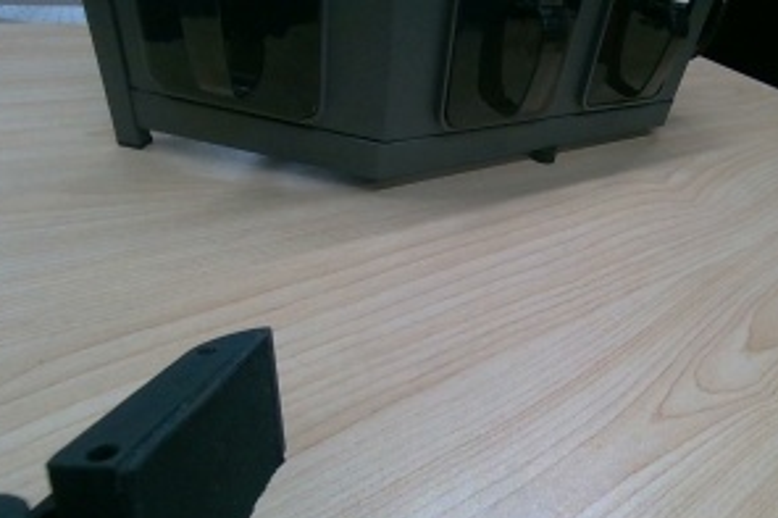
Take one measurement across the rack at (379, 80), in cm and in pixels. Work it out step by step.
Physical size ≈ 36.3 cm
Opposite edges: (106, 90), (676, 90)
Size in the image = 676 - 106 = 570 px
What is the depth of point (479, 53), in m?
0.278
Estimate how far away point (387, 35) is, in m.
0.246
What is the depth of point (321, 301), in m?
0.226
